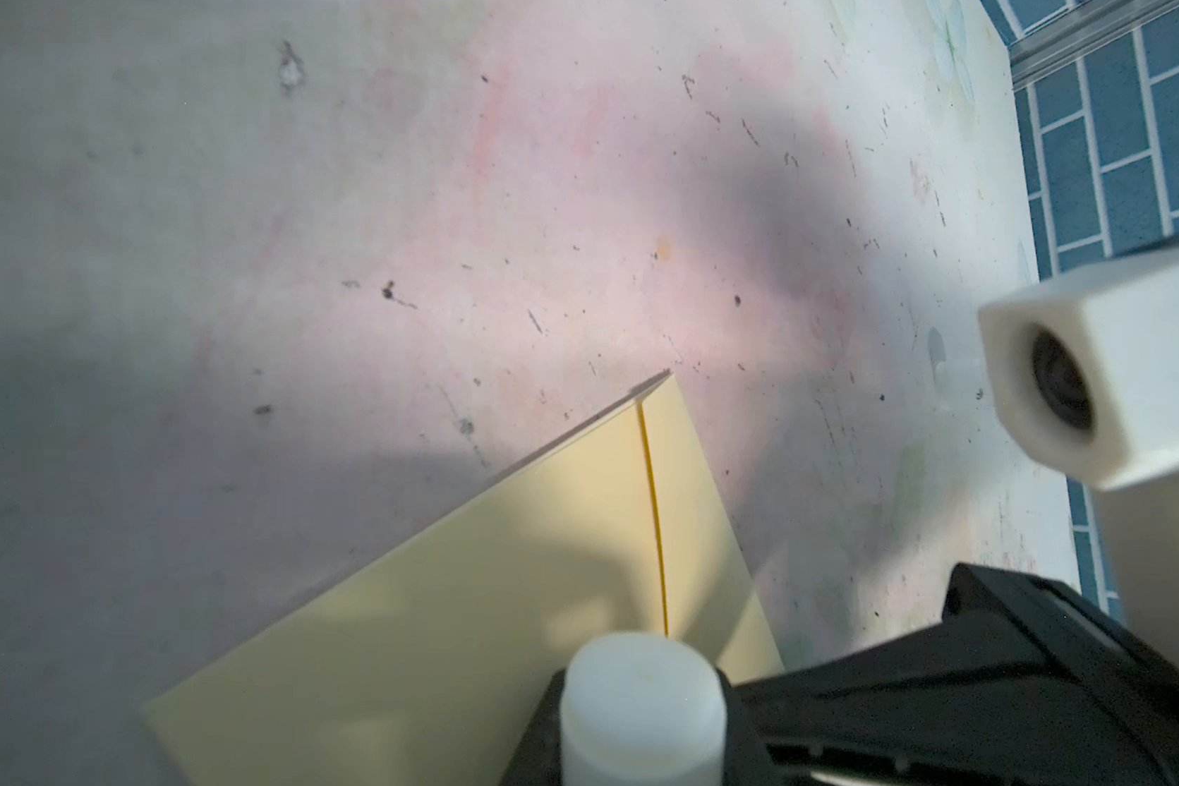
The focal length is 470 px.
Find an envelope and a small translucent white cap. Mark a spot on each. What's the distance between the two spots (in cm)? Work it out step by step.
Envelope: at (382, 695), depth ≈ 7.8 cm
Small translucent white cap: at (641, 706), depth ≈ 6.1 cm
Offset across the image ≈ 4.3 cm
Depth offset = 7.8 − 6.1 = 1.7 cm
Total distance = √(offset across the image² + depth offset²) = √(4.3² + 1.7²) = 4.6 cm
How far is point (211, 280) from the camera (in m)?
0.070
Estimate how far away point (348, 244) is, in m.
0.083
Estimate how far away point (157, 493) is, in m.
0.065
